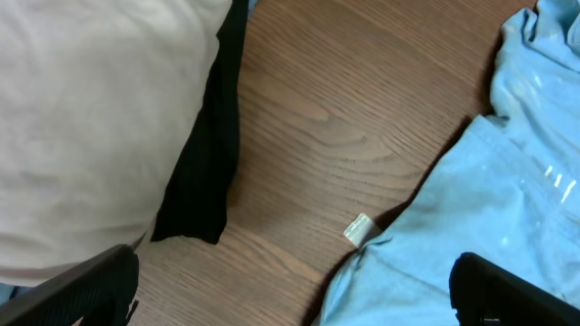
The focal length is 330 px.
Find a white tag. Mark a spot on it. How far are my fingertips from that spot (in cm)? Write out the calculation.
Where the fingertips would meet: at (293, 264), depth ~ 9.5 cm
White tag: at (362, 229), depth ~ 29.4 cm
Forward = object depth - fingertip depth = 29.4 - 9.5 = 19.9 cm
Right of the fingertips ~ 5.9 cm
Down from the fingertips ~ 3.9 cm
Total distance = sqrt(forward**2 + right**2 + down**2) = sqrt(19.9**2 + 5.9**2 + 3.9**2) = 21.1 cm
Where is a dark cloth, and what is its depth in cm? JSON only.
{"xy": [191, 217], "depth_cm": 22.4}
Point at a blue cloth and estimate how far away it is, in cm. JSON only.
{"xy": [517, 187], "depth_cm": 30.5}
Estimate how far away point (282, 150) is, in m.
0.286
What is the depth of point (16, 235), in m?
0.160
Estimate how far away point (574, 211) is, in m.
0.311
